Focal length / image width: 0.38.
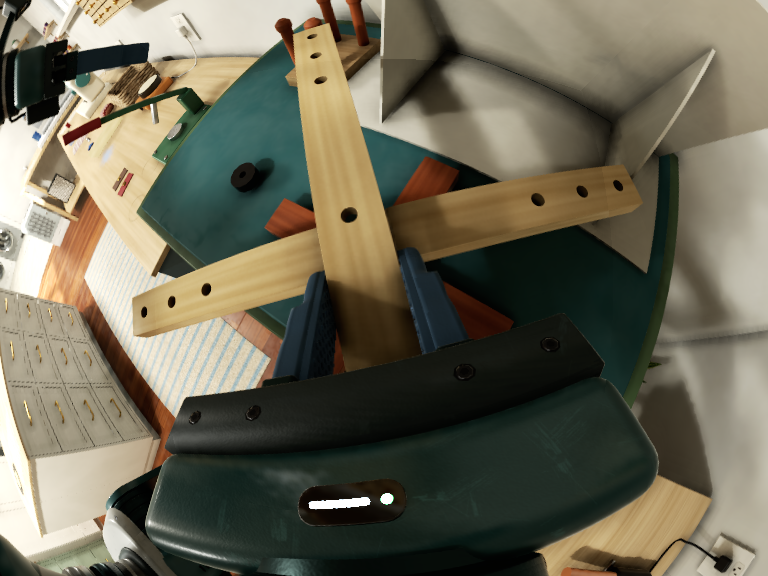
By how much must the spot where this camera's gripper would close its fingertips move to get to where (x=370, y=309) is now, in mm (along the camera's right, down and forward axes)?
(3, 16, -18)

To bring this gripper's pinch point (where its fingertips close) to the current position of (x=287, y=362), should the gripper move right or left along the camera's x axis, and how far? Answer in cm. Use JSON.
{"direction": "left", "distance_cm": 2.4}

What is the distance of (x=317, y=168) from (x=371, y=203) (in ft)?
0.135

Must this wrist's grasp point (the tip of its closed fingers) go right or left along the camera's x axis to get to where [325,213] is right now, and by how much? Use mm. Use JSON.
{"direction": "left", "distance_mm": 21}

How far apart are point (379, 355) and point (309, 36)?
0.276 meters

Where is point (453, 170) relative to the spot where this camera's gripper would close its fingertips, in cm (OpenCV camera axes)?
(7.4, -10.3, 10.0)

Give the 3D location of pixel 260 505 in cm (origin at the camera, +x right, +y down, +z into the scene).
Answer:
(-2.3, 4.0, 4.0)

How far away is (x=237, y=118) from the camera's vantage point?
1.092 feet

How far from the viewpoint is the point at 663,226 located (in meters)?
0.229

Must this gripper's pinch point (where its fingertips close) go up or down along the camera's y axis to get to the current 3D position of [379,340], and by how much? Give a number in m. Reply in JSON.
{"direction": "down", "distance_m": 0.030}

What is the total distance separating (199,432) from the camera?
0.191 feet

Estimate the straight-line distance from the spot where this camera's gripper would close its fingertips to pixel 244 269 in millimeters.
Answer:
93

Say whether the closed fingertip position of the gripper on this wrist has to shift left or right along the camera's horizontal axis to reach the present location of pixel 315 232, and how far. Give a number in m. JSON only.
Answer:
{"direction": "left", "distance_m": 0.035}

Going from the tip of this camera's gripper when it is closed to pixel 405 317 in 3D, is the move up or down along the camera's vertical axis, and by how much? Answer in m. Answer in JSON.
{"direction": "down", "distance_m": 0.020}

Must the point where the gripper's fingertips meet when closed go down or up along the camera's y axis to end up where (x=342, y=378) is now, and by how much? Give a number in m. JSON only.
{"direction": "down", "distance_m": 0.028}

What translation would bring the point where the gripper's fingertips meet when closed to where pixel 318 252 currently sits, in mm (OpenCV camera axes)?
(-32, -16, 27)

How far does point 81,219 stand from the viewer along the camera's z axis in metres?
1.719

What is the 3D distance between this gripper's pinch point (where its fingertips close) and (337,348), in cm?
10.2

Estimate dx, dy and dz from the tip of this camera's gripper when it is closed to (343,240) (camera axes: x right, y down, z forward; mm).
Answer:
(-11, -17, -9)

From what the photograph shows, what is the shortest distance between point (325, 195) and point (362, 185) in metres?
0.021
